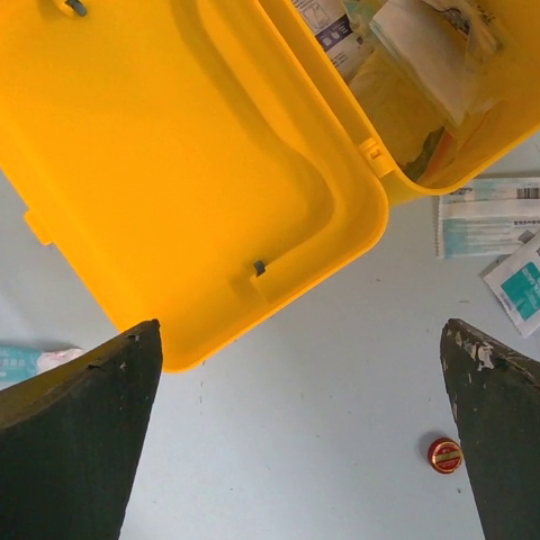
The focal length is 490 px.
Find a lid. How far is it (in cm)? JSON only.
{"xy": [144, 109], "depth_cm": 26.5}
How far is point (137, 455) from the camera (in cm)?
12.8
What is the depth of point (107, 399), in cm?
10.8
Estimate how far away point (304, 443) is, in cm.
35.7
